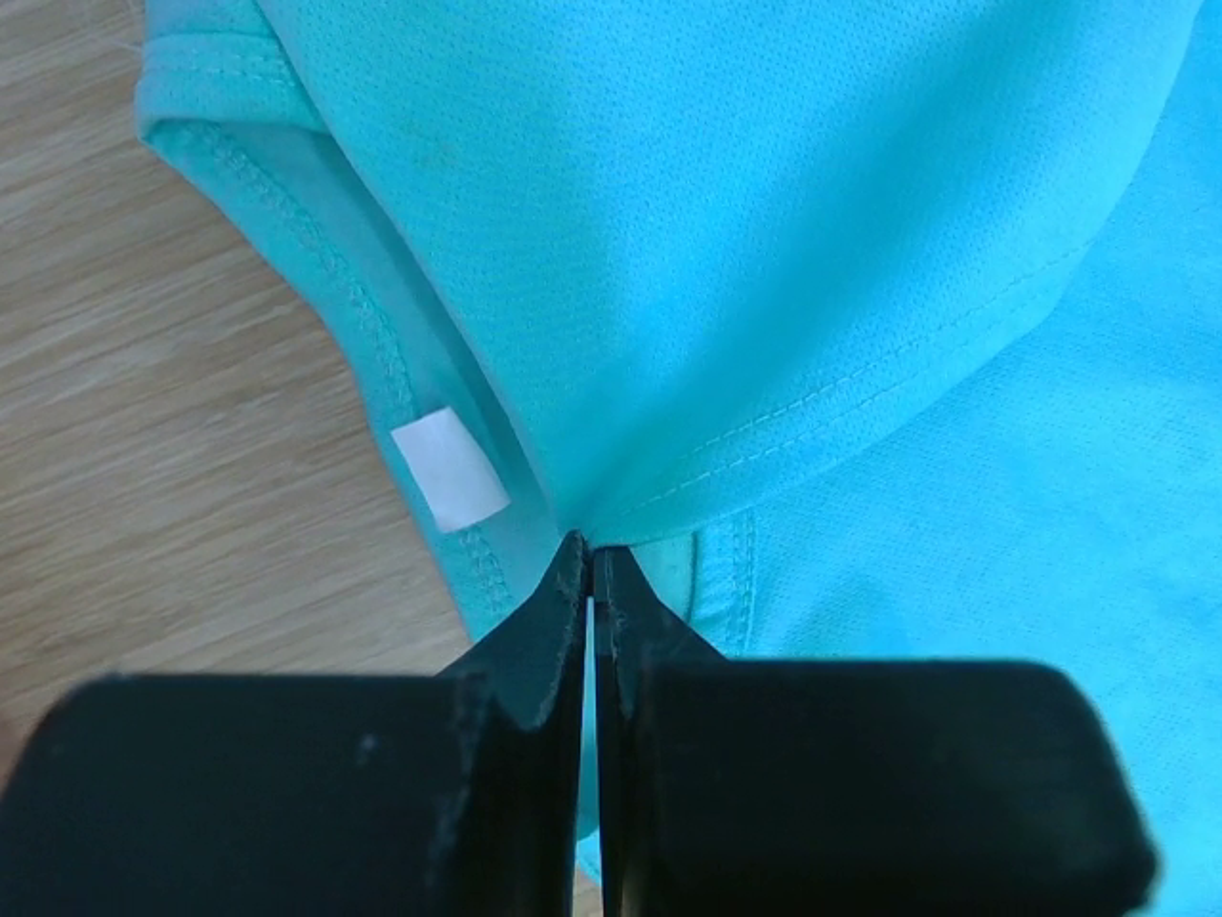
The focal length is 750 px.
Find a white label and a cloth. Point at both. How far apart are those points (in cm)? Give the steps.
White label: at (461, 486), depth: about 16.6 cm
Cloth: at (816, 304), depth: about 15.2 cm
Offset in the image plane: about 8.4 cm
Depth offset = 16.6 - 15.2 = 1.4 cm
Total distance = sqrt(offset in the image plane^2 + depth offset^2) = sqrt(8.4^2 + 1.4^2) = 8.5 cm
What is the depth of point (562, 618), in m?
0.102
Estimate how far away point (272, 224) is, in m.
0.158
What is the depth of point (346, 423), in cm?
17.1
